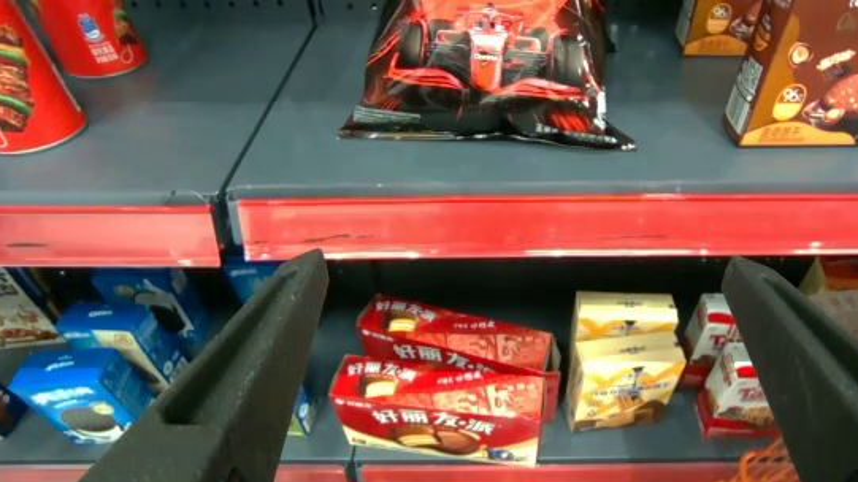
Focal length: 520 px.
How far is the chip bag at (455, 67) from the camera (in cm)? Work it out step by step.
Physical span ~ 16.8 cm
Opposite edges: (367, 64), (604, 74)
Span in the image = sqrt((604 - 367)**2 + (74 - 64)**2) = 237 px
Depth = focal length * physical span / span in the image = 520 * 16.8 / 237 = 36.9 cm
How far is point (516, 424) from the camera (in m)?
0.616
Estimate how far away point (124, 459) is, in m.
0.069
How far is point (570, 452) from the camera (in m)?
0.683
